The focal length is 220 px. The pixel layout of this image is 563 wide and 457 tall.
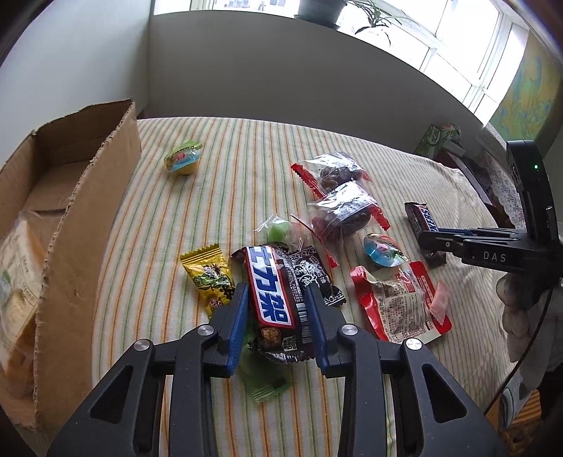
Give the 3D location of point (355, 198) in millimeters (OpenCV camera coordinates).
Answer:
(62, -28, 161)

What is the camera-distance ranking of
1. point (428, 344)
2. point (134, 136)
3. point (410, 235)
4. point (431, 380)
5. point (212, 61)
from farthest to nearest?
point (212, 61)
point (410, 235)
point (134, 136)
point (428, 344)
point (431, 380)

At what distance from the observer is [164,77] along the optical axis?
0.468 meters

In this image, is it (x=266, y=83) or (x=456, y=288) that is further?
(x=266, y=83)

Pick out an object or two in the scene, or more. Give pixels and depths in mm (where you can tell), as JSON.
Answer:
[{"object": "green carton", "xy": [436, 139], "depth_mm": 674}, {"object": "green wrapper", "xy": [264, 376], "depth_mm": 102}, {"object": "striped cloth", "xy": [211, 197], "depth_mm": 172}, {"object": "round jelly cup", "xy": [185, 160], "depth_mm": 168}, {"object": "red-white pouch", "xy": [398, 306], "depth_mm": 131}, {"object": "black packet", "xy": [317, 278]}]

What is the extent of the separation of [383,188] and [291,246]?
0.154m

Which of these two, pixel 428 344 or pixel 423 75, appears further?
pixel 423 75

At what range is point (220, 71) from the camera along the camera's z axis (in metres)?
0.498

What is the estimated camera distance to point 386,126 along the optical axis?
0.708 meters

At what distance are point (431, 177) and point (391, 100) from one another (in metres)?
0.522

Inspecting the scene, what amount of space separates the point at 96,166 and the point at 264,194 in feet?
0.447

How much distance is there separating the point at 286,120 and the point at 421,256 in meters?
0.646

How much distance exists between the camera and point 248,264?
12.4 centimetres

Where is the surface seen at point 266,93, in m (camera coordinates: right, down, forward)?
(-0.033, -0.443, 0.581)

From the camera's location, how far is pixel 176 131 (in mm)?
218

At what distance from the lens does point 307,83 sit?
56.2 cm

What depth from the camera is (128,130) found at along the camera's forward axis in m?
0.132

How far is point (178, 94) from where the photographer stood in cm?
53.1
